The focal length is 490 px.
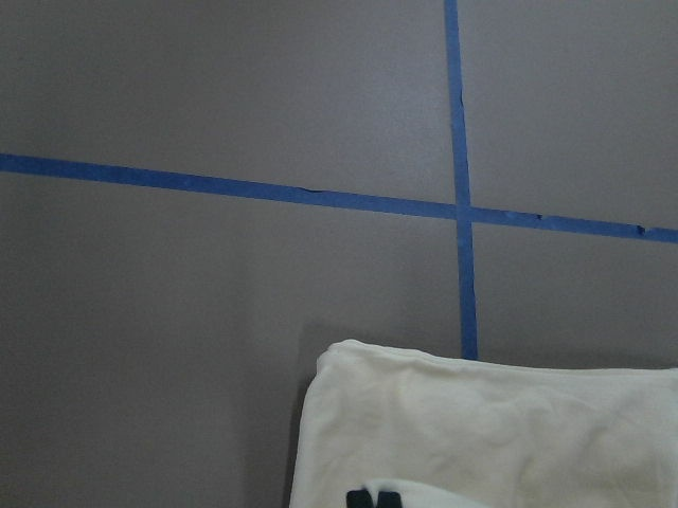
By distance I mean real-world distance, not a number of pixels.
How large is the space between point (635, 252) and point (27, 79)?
38.6cm

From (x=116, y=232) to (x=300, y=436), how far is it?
0.473 feet

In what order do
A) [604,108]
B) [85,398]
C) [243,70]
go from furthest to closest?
[604,108]
[243,70]
[85,398]

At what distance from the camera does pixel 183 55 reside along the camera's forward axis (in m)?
0.30

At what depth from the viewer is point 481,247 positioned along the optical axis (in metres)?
0.30

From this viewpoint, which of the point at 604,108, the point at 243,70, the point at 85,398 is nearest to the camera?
the point at 85,398

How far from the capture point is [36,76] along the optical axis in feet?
0.91

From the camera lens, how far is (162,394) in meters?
0.25

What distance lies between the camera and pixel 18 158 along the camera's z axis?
26.3 cm

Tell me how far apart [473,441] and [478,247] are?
11.5 cm

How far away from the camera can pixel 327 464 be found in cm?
24.2

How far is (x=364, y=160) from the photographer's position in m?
0.30

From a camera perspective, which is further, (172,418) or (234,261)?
(234,261)

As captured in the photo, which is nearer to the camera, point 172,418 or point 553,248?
point 172,418

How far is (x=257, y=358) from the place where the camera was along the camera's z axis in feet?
0.85

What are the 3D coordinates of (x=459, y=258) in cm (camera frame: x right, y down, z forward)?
(7.2, 0.1, 29.8)

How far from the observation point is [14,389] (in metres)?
0.23

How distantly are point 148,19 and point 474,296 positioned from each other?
259 millimetres

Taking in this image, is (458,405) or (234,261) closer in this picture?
(458,405)

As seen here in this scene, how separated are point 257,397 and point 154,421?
0.05m

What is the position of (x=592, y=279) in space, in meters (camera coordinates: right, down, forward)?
(0.161, 0.015, 0.312)

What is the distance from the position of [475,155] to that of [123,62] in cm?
22.3

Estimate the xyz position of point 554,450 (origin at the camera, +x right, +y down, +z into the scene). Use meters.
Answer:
(0.108, 0.098, 0.248)
